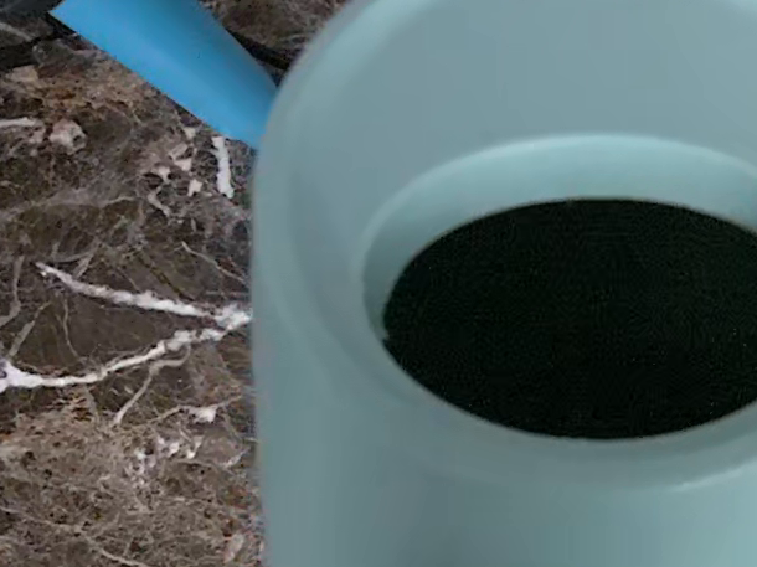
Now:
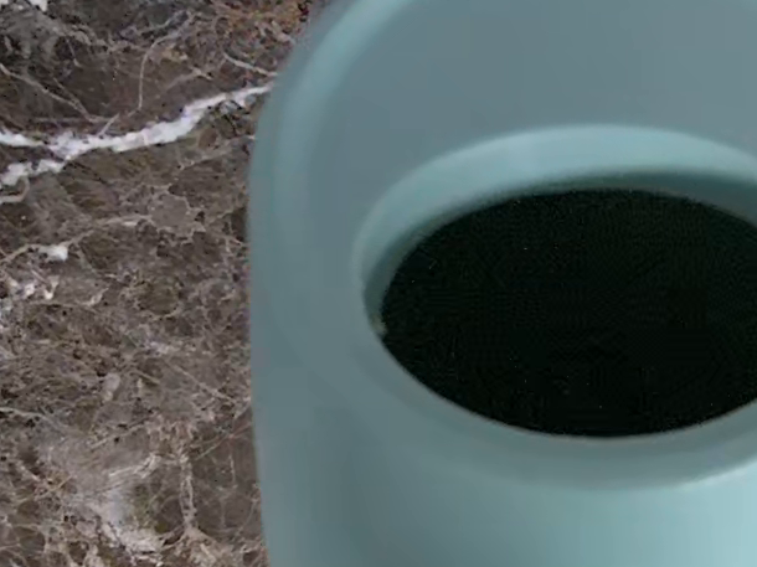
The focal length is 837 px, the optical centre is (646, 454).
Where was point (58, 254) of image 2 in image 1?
[206, 416]
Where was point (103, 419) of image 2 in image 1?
out of view
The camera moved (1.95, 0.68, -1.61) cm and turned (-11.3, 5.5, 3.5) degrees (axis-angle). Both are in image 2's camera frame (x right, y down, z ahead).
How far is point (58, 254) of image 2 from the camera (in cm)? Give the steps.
In image 1: (206, 416)
Lens distortion: small, but non-square pixels can throw off triangulation
Depth ≈ 34.2 cm
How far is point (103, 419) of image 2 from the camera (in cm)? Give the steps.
In image 1: out of view, so can't triangulate
Depth ≈ 35.1 cm
